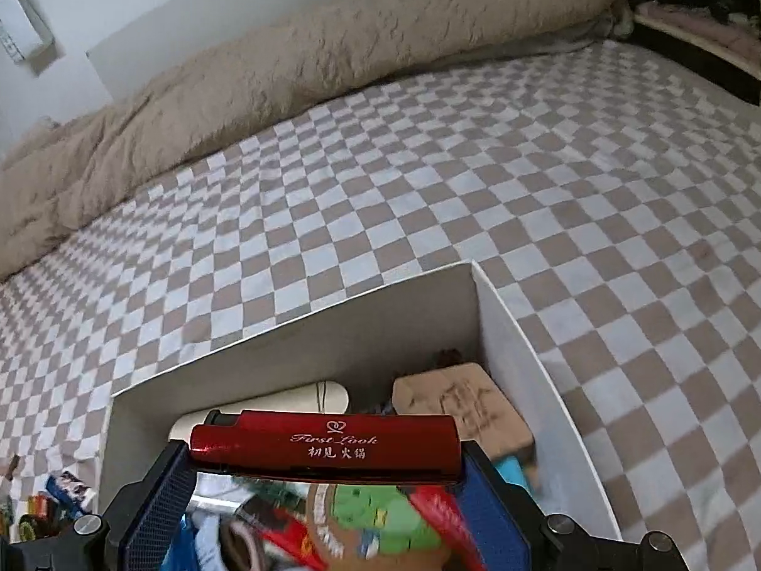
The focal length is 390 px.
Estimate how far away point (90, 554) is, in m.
0.061
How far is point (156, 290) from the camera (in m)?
0.520
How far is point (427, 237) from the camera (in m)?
0.391
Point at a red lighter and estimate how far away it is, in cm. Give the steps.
Pixel: (324, 448)
Edges: (325, 483), (326, 414)
Span in the image = sqrt((326 - 325)^2 + (483 - 414)^2) = 69 px
Physical span: about 2.0 cm
Distance from the camera = focal length * physical span / span in the image = 390 * 2.0 / 69 = 11.3 cm
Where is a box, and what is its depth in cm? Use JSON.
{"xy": [290, 338], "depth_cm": 23.8}
